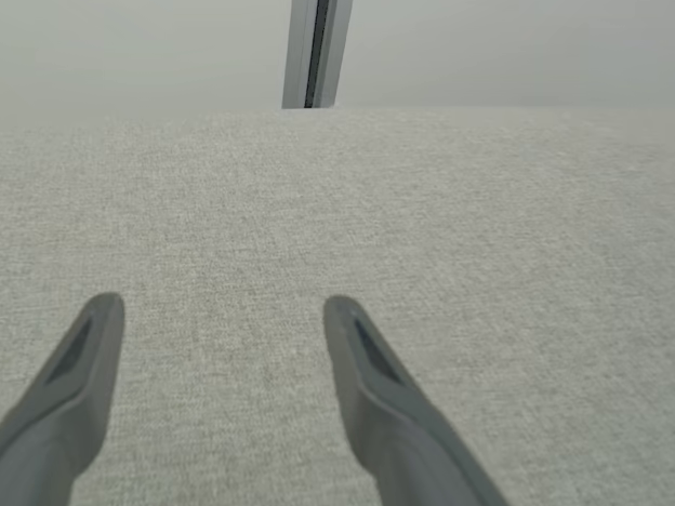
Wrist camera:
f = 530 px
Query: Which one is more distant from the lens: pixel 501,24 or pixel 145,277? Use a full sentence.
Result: From the camera's viewpoint, the farther of pixel 501,24 and pixel 145,277 is pixel 501,24.
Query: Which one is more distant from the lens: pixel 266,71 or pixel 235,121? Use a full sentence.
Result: From the camera's viewpoint, the farther of pixel 266,71 and pixel 235,121 is pixel 266,71.
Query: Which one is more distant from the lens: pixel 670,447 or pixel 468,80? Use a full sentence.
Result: From the camera's viewpoint, the farther of pixel 670,447 and pixel 468,80 is pixel 468,80.
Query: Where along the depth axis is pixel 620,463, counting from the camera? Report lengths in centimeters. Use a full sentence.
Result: The camera sees pixel 620,463 at a depth of 16.0 cm.
